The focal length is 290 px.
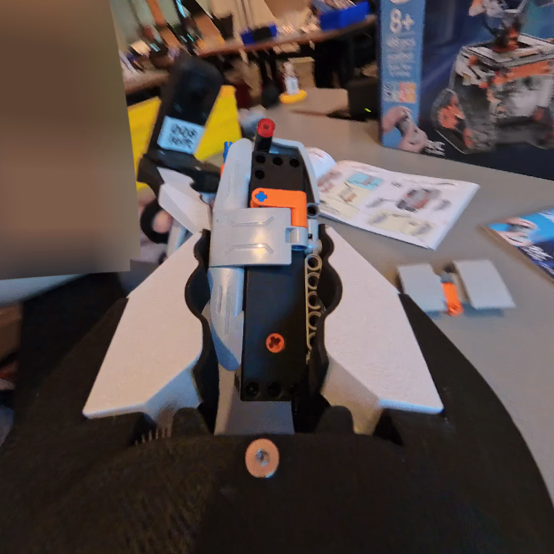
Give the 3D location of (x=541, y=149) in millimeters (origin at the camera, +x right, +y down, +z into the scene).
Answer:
(264, -129, 294)

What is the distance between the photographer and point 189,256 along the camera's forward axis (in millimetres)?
109

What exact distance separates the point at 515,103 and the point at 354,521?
1.278 feet

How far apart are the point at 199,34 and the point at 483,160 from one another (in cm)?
426.8

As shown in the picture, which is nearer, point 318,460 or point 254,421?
point 318,460

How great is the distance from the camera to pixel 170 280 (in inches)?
3.83

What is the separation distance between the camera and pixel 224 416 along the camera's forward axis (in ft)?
0.659

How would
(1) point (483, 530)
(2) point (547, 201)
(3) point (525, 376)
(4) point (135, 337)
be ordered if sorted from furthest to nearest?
(2) point (547, 201) > (3) point (525, 376) > (4) point (135, 337) > (1) point (483, 530)

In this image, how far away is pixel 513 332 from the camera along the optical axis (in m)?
0.202

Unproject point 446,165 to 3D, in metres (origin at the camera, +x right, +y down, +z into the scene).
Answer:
(0.213, -0.143, 0.369)

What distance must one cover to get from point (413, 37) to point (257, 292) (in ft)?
1.259

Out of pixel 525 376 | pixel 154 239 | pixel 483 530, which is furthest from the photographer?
pixel 154 239

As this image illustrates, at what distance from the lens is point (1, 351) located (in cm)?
41.4

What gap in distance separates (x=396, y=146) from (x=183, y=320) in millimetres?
448

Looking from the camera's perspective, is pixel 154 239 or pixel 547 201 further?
pixel 547 201

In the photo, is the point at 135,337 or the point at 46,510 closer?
the point at 46,510

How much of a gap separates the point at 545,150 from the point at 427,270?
0.674ft

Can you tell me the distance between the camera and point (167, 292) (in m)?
0.093

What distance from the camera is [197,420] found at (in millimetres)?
61

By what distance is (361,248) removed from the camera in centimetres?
29.1

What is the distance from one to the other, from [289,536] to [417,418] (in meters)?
0.034

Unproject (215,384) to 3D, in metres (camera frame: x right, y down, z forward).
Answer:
(-0.045, 0.075, 0.214)

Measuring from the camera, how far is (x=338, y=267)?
10.5 centimetres
